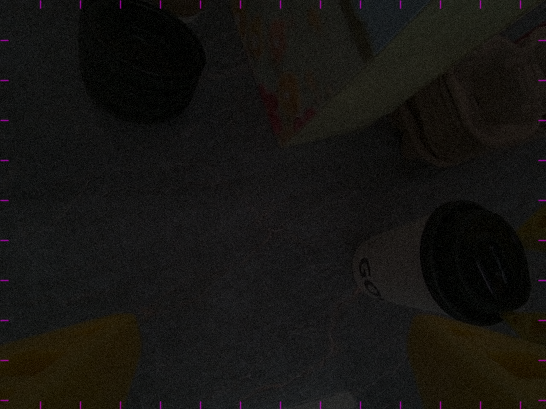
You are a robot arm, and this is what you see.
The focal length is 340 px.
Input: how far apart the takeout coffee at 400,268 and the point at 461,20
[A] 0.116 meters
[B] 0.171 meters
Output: B
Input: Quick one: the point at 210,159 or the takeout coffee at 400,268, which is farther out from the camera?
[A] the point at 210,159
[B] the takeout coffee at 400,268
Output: A
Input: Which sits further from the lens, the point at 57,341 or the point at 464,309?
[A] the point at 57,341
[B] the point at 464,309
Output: B
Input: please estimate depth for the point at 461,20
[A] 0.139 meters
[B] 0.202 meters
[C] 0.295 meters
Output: B
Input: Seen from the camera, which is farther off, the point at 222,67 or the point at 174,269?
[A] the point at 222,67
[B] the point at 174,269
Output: A
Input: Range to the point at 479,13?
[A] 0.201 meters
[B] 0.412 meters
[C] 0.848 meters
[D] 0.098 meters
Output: A
